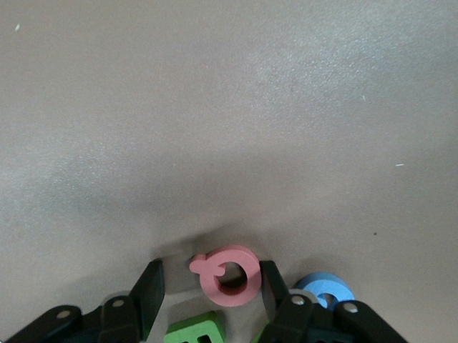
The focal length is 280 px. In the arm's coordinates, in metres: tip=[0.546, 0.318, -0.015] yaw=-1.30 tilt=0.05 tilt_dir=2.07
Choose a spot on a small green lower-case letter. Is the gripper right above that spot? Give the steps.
Small green lower-case letter: at (204, 328)
Going straight down, the gripper lands at: (212, 273)
Error right in the image ~ -0.003 m
Error up in the image ~ -0.023 m
Image right, in the arm's axes = (cos(yaw), sin(yaw)) = (cos(-1.30), sin(-1.30)) = (0.267, -0.964)
Image up, in the arm's axes = (-sin(yaw), cos(yaw)) = (0.964, 0.267)
Move = error right * image right + error up * image up = -0.003 * (0.267, -0.964) + (-0.023) * (0.964, 0.267) = (-0.023, -0.003) m
Target = tip + move = (0.546, 0.318) + (-0.023, -0.003) = (0.523, 0.315) m
Distance to move = sqrt((-0.023)**2 + (-0.003)**2) = 0.023 m
Lined up (within 0.02 m)? 0.023 >= 0.02, so no
